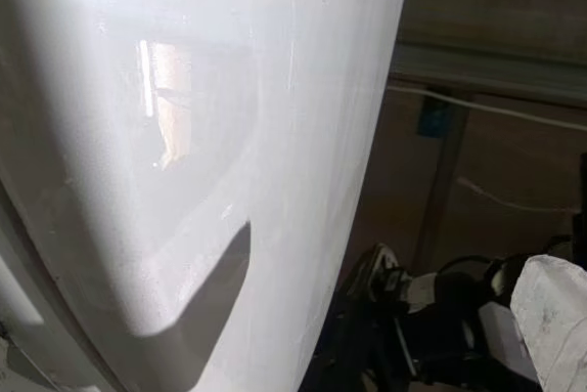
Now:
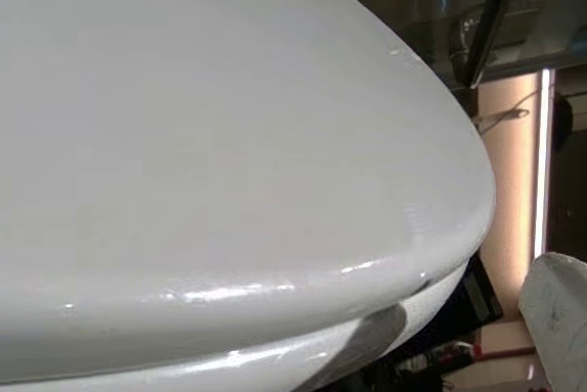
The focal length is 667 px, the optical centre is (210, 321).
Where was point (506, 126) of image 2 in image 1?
out of view
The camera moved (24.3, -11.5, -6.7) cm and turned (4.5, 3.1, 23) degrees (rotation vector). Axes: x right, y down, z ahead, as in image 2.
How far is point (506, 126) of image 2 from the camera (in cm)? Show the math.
Match in image 1: out of view, so can't triangulate
Depth ≈ 160.3 cm
